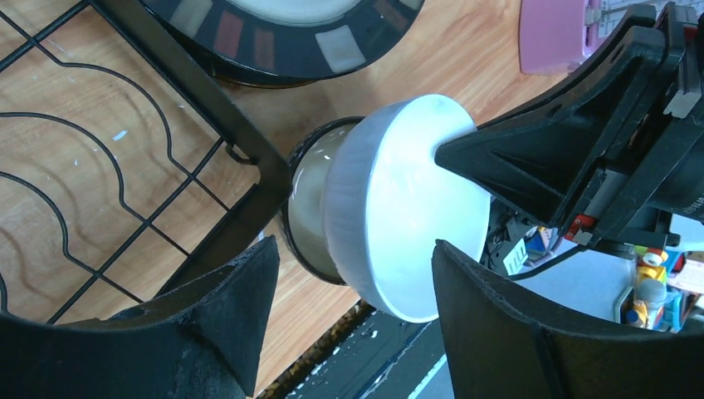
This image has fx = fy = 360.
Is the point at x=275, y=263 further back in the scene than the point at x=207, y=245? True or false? false
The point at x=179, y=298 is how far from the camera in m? about 0.085 m
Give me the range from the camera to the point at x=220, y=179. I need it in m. about 0.243 m
